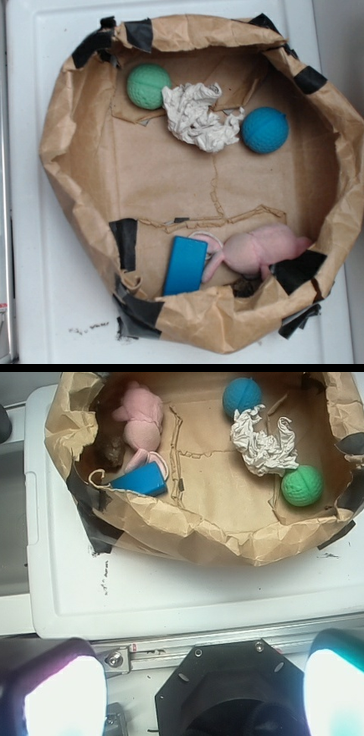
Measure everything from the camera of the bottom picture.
Depth of the bag wall seen at column 150, row 507 from the viewer? Tell me briefly.
I'd say 6.9 in.
The block seen at column 141, row 481 closer than 24 in to the lens?
Yes.
Guess how far the spot at column 232, row 480 is from the lens. Tell me briefly.
10.9 in.
Check: the spot at column 68, row 473 nearer than 3.4 in to camera?
No.
What's the depth of the spot at column 44, row 586 in this frame? Tell me briefly.
About 11.2 in.
Now find how far the bag wall seen at column 150, row 507 is from the spot at column 228, row 380. Tell me briefly.
My estimate is 7.6 in.
What distance is the spot at column 160, row 421 from the camera at? Tell me briefly.
I'd say 10.8 in.
